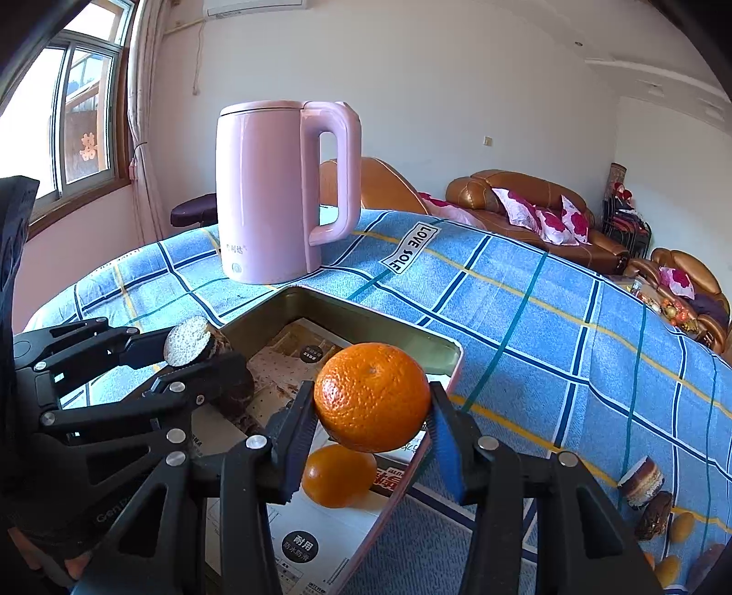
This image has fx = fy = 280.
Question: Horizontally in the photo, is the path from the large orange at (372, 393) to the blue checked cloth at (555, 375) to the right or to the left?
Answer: right

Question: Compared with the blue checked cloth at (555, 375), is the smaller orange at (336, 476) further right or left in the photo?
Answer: left

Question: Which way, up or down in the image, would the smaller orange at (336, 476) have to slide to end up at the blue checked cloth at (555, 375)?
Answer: up

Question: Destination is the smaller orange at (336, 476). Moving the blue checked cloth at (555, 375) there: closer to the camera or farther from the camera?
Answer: closer

